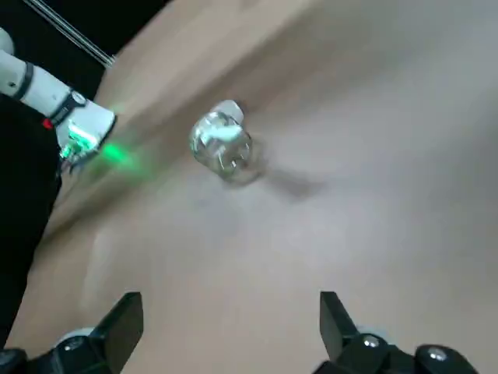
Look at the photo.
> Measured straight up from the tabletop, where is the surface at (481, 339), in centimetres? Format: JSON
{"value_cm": 0.0}
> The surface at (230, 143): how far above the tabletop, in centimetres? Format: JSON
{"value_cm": 5.5}
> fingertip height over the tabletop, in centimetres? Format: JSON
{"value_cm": 17.0}
